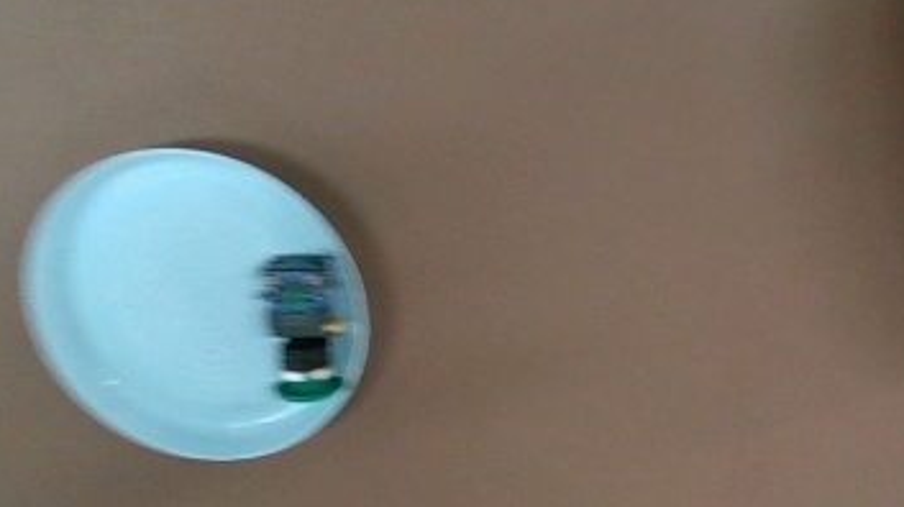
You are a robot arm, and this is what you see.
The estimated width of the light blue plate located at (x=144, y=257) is 18.9 centimetres.
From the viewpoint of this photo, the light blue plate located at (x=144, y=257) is 55.5 centimetres away.
